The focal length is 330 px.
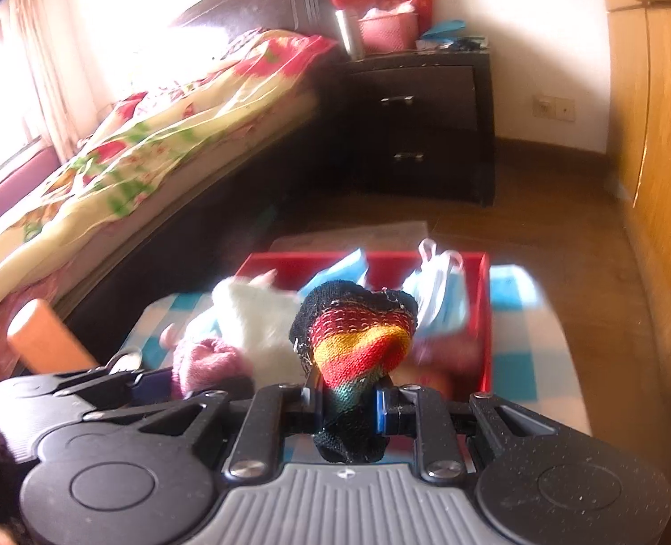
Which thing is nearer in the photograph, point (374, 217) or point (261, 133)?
point (261, 133)

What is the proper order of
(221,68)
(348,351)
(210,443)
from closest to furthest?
(210,443), (348,351), (221,68)

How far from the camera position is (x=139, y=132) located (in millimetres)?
751

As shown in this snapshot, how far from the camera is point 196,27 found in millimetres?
1249

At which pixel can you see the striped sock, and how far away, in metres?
[358,344], 0.115 metres

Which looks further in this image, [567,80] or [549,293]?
[567,80]

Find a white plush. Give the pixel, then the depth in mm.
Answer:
(253,322), 243 mm

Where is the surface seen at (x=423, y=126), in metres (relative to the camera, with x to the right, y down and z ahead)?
(0.251, -0.429, 0.885)

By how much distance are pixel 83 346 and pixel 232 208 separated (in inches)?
18.49

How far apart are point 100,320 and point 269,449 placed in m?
0.62

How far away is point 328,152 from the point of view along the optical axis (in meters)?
1.09

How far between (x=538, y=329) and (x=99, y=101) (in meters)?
3.23

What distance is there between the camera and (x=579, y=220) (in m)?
0.81

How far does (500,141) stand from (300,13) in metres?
0.93

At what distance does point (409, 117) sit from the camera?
2.912 feet

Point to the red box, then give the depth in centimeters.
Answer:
(484,313), 25.6 centimeters

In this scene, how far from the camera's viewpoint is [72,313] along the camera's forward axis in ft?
1.50

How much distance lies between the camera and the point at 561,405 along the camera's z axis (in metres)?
0.23

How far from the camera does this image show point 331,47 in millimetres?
913

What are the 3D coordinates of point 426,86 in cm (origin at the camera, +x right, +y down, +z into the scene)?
(24.6, -51.8, 79.3)
